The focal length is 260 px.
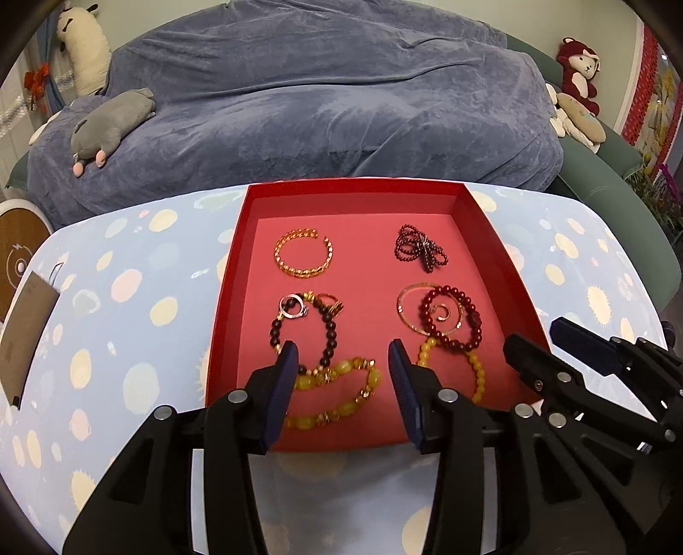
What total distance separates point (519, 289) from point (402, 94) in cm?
94.3

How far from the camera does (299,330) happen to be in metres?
0.209

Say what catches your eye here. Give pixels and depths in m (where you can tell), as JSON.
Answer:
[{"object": "dark bead bracelet", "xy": [329, 329]}, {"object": "thin gold hoop", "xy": [404, 310]}, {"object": "gold bangle", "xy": [304, 253]}, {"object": "red tray", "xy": [231, 273], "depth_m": 0.192}, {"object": "silver ring", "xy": [293, 308]}, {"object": "red bead bracelet", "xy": [453, 318]}]

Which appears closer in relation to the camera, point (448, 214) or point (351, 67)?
point (448, 214)

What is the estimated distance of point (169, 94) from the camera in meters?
0.768

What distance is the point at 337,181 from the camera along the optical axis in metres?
0.259

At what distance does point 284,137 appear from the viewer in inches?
25.04

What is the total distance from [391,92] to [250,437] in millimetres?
1078

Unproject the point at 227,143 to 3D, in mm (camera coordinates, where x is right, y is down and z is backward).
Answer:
(-318, -373, -613)

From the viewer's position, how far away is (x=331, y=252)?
250mm

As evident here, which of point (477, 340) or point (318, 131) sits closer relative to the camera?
point (477, 340)

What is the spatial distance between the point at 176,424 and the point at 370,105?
84.4 centimetres

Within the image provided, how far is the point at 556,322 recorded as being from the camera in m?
0.121

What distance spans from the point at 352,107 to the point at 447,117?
310 mm

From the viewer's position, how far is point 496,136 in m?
0.696

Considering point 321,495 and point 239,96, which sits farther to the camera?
point 239,96

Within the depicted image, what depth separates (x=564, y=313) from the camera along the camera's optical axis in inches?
8.78

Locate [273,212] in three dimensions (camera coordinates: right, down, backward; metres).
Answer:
(-0.076, -0.072, -0.281)
